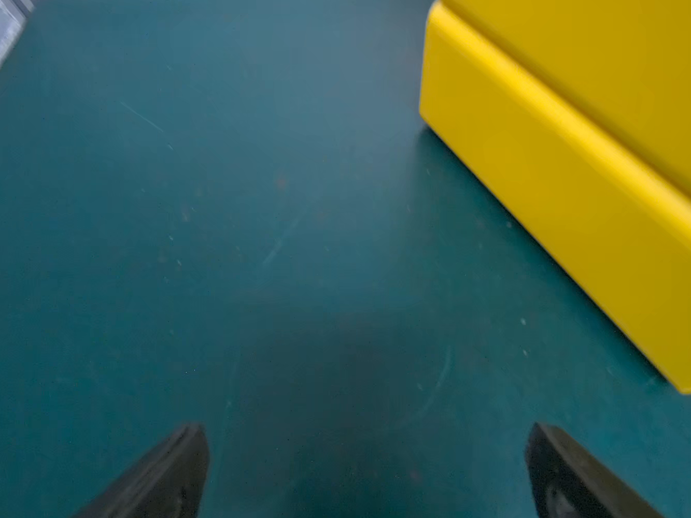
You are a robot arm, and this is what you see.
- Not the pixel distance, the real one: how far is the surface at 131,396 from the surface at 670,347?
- About 0.242 m apart.
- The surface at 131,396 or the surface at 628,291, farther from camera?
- That would be the surface at 131,396.
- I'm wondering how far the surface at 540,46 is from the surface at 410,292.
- Straight line: 0.117 m.
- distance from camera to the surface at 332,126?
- The surface at 332,126 sits about 0.239 m away.
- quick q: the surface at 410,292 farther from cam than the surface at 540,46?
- Yes
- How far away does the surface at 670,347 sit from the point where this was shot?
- It's about 0.138 m away.
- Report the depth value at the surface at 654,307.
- Estimated at 0.136 m.
